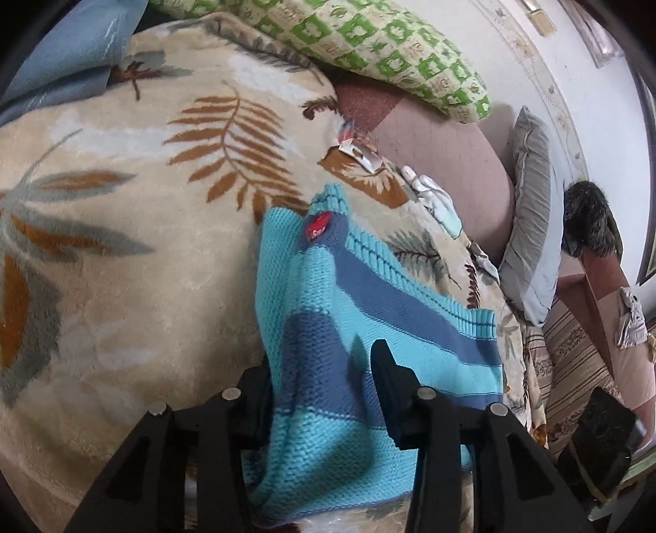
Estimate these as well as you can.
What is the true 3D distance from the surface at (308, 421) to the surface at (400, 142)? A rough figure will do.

451 mm

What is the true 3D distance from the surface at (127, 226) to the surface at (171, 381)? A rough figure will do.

77 mm

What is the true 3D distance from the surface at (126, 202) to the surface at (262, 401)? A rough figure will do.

117 mm

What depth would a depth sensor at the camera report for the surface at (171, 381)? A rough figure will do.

84 mm

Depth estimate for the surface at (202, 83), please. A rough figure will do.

164 mm

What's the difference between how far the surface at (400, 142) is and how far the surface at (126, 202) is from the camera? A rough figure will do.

292 mm

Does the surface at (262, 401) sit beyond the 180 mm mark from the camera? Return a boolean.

false

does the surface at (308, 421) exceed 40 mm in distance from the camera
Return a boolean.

true

